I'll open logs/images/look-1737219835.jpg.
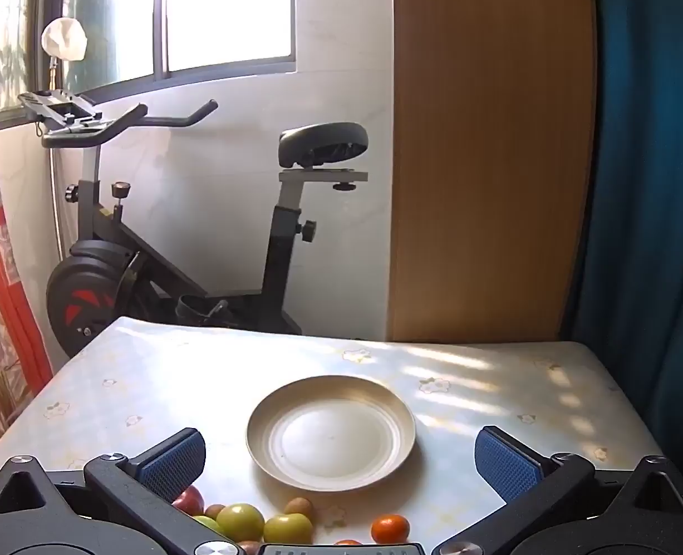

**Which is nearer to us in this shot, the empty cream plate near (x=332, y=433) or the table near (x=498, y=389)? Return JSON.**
{"answer": "empty cream plate"}

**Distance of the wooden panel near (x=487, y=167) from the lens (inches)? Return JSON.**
{"answer_in": 22.7}

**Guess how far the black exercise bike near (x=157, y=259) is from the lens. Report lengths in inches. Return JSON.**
{"answer_in": 41.0}

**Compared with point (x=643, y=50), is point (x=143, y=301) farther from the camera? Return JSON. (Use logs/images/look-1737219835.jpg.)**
{"answer": true}

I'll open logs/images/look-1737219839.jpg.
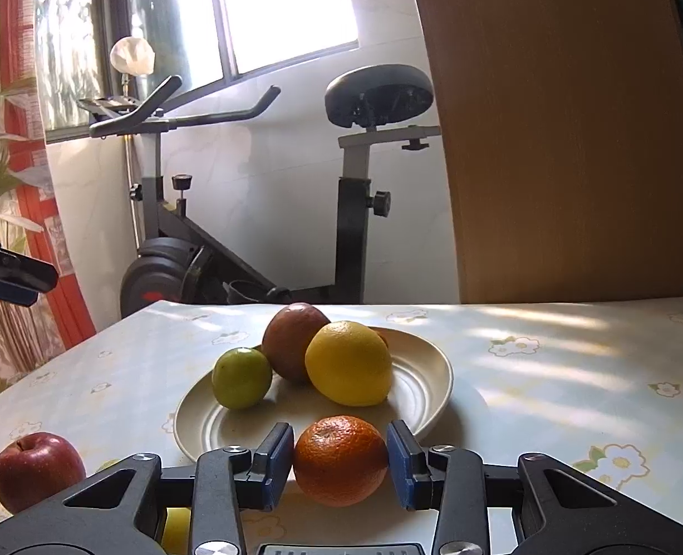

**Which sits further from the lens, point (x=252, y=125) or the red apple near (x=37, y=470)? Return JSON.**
{"answer": "point (x=252, y=125)"}

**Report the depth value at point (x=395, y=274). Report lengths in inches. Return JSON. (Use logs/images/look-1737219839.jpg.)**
{"answer_in": 45.6}

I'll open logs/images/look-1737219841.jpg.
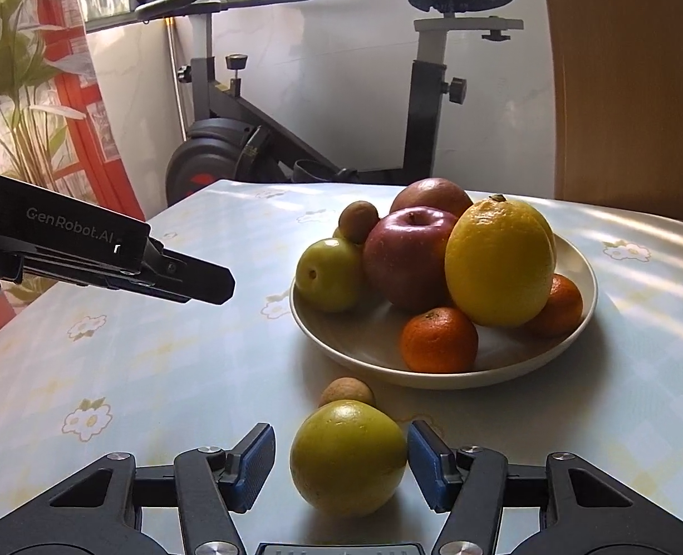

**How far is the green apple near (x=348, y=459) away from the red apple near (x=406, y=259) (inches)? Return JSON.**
{"answer_in": 5.2}

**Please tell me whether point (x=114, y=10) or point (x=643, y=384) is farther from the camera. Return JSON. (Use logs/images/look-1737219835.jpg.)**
{"answer": "point (x=114, y=10)"}

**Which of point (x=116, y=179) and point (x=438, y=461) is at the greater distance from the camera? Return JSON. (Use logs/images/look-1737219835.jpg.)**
{"answer": "point (x=116, y=179)"}

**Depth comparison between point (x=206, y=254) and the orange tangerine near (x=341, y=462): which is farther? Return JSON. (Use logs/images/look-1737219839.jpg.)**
{"answer": "point (x=206, y=254)"}

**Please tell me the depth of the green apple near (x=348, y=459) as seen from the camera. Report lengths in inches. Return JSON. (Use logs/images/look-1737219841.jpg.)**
{"answer_in": 4.6}

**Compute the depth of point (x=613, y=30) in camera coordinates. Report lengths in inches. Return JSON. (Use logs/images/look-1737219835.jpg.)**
{"answer_in": 17.7}

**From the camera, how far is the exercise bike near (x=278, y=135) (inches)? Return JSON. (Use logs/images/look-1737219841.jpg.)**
{"answer_in": 37.3}

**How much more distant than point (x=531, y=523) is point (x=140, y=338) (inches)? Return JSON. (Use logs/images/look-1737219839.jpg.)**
{"answer_in": 18.2}

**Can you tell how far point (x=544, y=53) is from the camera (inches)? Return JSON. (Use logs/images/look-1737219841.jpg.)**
{"answer_in": 31.9}

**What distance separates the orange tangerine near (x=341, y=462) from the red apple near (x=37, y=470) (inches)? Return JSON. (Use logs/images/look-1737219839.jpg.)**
{"answer_in": 7.8}

